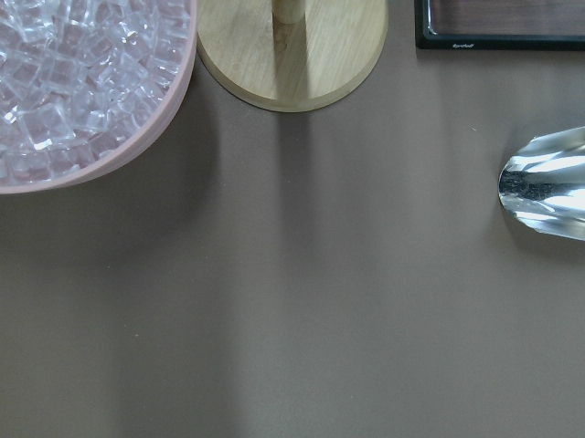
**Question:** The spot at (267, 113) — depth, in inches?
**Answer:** 12.8

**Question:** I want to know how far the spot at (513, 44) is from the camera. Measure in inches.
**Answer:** 13.0

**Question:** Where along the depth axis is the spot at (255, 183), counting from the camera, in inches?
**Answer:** 12.7

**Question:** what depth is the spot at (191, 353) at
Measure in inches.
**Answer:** 12.3

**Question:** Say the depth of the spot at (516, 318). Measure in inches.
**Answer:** 12.7

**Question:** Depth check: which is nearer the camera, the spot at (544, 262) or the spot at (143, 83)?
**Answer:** spot at (143, 83)

